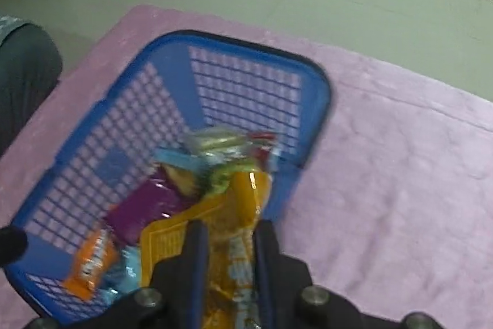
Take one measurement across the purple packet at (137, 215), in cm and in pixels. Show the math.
Real span ≈ 6.7 cm
Endpoints: (114, 234), (174, 186)
Span in the image = √((174 − 114)² + (234 − 186)²) = 77 px
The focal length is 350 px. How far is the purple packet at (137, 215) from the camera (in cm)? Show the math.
Distance = focal length × real span ÷ span in the image = 350 × 6.7 ÷ 77 = 30.5 cm
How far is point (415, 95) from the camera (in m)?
0.360
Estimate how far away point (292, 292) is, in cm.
8.2
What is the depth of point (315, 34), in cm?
101.8
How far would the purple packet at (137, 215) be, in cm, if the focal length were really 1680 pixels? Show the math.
Distance = focal length × real span ÷ span in the image = 1680 × 6.7 ÷ 77 = 146.2 cm
